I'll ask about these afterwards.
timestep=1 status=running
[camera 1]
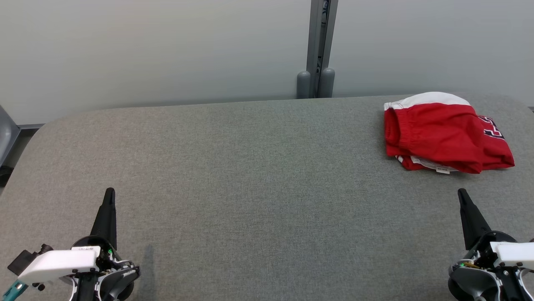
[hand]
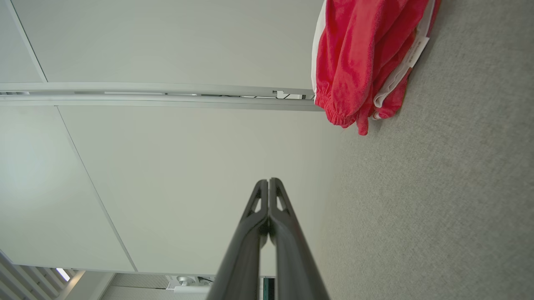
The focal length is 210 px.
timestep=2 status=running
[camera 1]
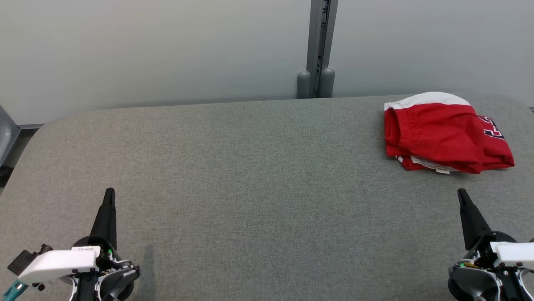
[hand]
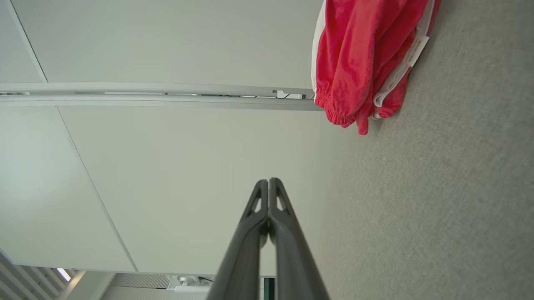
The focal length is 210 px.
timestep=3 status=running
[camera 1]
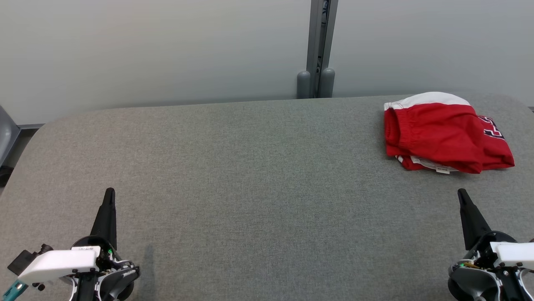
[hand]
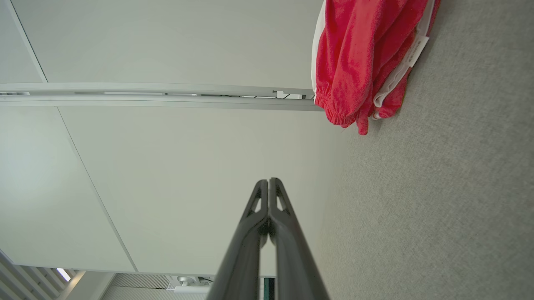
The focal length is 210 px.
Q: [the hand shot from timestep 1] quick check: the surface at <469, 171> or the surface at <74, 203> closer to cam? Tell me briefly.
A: That's the surface at <469, 171>.
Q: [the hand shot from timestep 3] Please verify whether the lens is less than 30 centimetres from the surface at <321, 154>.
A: No
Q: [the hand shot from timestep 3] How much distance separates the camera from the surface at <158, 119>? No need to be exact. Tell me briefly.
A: About 64 centimetres from the camera.
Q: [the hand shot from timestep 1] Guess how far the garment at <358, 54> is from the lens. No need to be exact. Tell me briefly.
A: 18 centimetres from the camera.
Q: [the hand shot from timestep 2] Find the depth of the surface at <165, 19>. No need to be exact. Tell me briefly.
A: It's 53 centimetres away.
